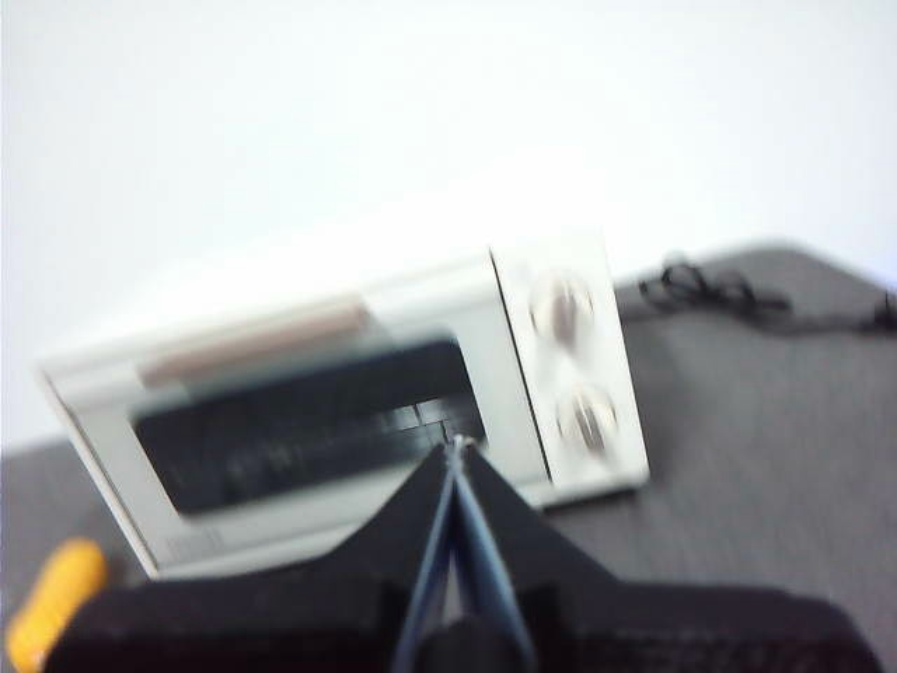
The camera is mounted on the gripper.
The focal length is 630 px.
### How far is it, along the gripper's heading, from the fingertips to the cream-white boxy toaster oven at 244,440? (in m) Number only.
0.257

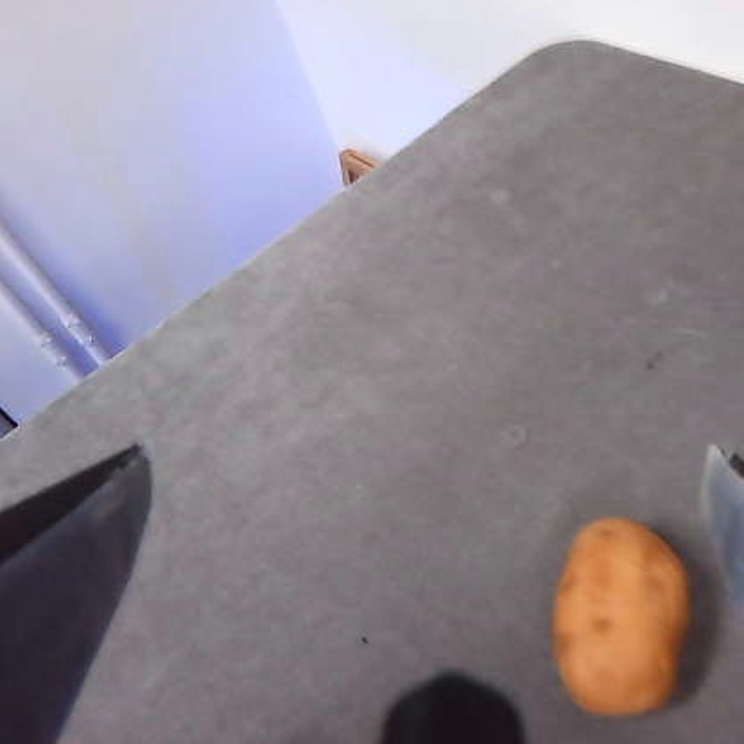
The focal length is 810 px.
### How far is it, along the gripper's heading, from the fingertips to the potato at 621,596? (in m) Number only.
0.189

